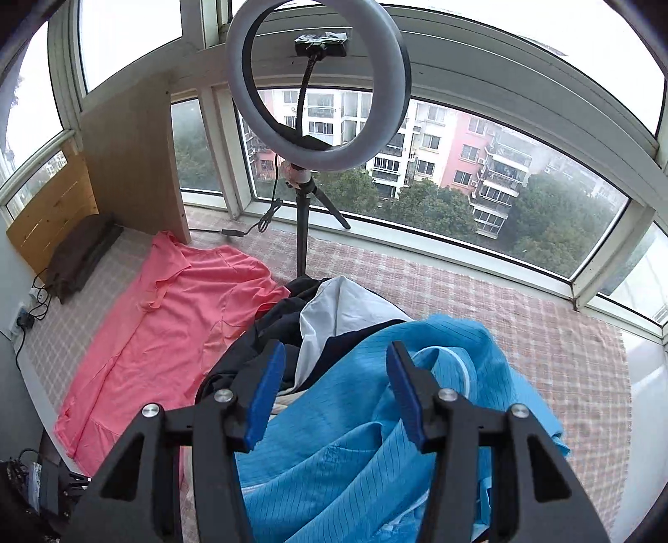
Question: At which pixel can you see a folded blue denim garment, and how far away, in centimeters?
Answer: Not in frame

